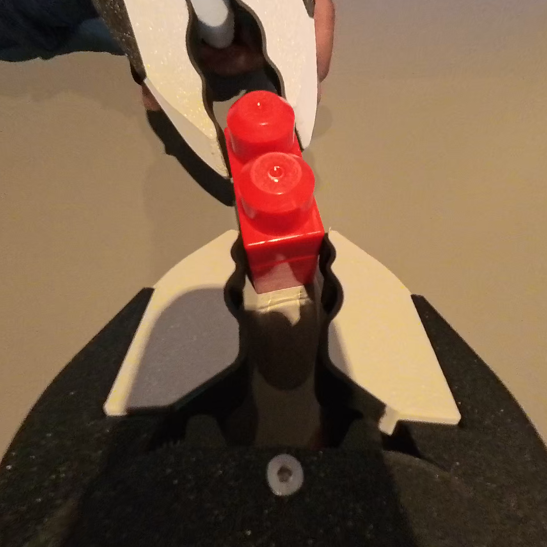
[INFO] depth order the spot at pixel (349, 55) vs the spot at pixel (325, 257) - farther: the spot at pixel (349, 55)
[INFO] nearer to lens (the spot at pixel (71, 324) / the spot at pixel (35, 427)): the spot at pixel (35, 427)
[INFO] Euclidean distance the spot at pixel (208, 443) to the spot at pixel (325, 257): 3 inches
